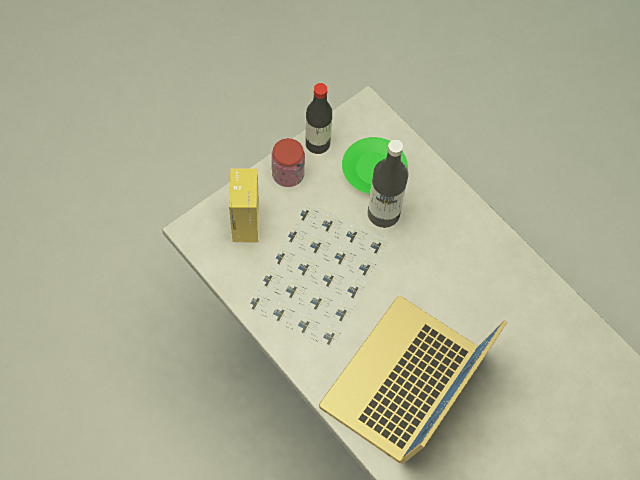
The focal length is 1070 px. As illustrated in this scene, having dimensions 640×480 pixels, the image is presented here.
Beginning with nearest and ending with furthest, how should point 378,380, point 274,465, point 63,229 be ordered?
point 378,380
point 274,465
point 63,229

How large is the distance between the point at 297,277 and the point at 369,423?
0.371 m

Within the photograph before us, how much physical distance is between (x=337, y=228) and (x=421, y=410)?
1.527 feet

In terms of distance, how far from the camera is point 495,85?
137.94 inches

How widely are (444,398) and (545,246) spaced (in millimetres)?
1165

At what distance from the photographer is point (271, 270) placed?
2.402 metres

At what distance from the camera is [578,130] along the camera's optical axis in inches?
135.33

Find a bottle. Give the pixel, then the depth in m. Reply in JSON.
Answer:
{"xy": [388, 188], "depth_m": 2.290}

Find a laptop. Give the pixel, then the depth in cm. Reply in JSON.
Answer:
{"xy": [404, 379], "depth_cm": 228.6}

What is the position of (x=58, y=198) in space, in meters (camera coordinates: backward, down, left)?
(-3.277, -0.127, 0.799)

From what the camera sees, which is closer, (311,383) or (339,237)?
(311,383)

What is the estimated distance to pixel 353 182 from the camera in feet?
8.168

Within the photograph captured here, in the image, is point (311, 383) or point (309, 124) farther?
point (309, 124)

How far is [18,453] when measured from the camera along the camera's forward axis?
9.619 ft

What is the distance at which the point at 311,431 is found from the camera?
117.41 inches

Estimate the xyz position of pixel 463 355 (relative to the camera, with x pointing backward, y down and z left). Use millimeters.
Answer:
(-2314, 249, -310)

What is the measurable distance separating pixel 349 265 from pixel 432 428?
497 millimetres

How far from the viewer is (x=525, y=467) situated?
2.224 meters

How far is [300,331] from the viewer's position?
2.341 meters
